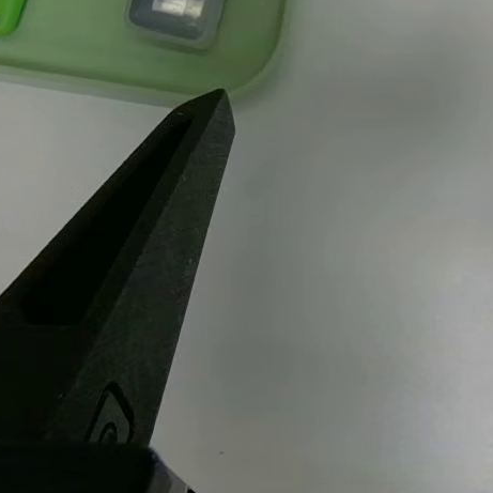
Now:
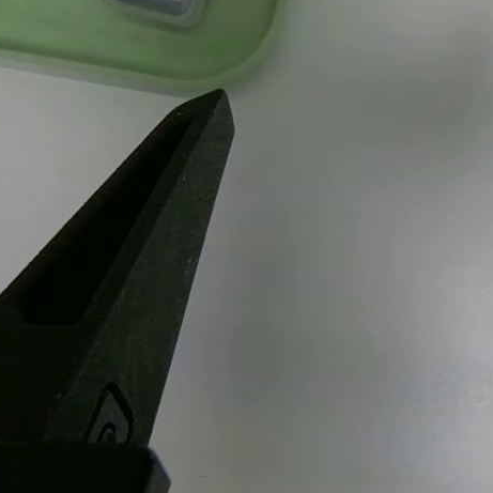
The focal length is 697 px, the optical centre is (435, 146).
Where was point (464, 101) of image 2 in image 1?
[450, 111]
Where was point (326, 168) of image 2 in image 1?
[327, 173]
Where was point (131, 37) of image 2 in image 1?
[151, 59]
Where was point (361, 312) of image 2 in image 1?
[361, 302]
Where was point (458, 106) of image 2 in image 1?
[445, 115]
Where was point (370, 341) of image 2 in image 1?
[369, 328]
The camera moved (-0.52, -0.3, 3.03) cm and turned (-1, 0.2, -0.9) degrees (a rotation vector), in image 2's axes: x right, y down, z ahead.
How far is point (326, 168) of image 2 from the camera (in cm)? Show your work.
In image 1: (327, 173)
Lens distortion: small
Without the rotation = (327, 173) rotated by (1, -0.2, 0.9) degrees = (324, 159)
Shift in y = 159 - 168 = -9 px, too small to triangulate
Depth ≈ 26.6 cm
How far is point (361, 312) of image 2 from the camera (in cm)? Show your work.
In image 1: (361, 302)
Lens distortion: small
Without the rotation = (361, 302) rotated by (1, -0.2, 0.9) degrees = (356, 288)
Shift in y = 288 - 312 = -24 px
Pixels from centre = 288 - 146 = 142 px
Depth = (focal length × move down - pixels from centre × move ahead) / shift = (697 × (-0.3) - 142 × 3.03) / (-24) = (-209.1 - 430.26) / (-24) = -639.36 / (-24) = 26.6 cm
